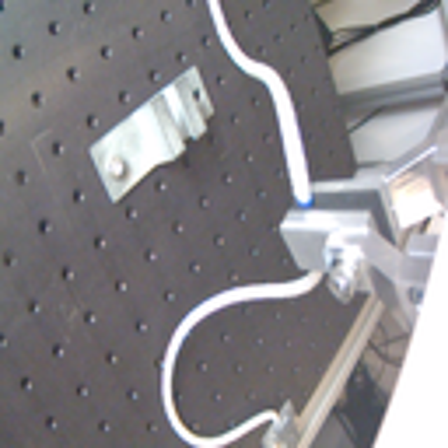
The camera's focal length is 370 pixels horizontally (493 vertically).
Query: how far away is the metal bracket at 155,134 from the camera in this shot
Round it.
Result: Approx. 22 centimetres.
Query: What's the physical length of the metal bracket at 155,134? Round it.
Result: Approx. 9 centimetres.
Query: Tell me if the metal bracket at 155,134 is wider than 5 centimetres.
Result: No.
